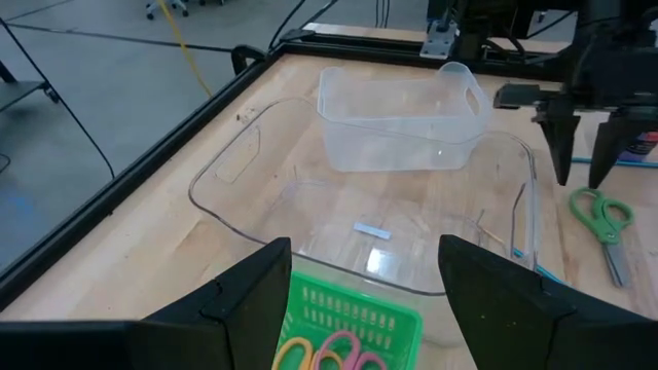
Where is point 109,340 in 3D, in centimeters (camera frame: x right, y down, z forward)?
(-2.4, 1.6, 3.5)

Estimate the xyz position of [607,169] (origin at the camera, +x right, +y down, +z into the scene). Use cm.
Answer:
(27.4, -1.9, 32.7)

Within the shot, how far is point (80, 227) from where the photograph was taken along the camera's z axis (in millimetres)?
367

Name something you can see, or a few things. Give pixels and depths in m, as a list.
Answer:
- basket (350, 315): 0.253 m
- bin (391, 231): 0.353 m

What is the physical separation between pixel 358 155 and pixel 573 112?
222 millimetres

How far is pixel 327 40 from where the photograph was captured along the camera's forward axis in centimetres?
70.4

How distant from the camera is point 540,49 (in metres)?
0.620

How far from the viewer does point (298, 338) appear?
267 mm

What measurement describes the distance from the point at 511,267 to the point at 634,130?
13.50 inches

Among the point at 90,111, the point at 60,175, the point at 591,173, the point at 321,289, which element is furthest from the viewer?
the point at 90,111

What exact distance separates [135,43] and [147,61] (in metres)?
0.536

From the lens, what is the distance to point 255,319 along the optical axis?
7.3 centimetres

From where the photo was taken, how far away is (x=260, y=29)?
3304mm

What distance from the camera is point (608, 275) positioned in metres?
0.303

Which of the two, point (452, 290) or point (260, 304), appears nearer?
point (260, 304)

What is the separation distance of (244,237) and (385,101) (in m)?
0.320

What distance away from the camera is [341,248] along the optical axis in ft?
1.125

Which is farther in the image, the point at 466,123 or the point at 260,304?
the point at 466,123
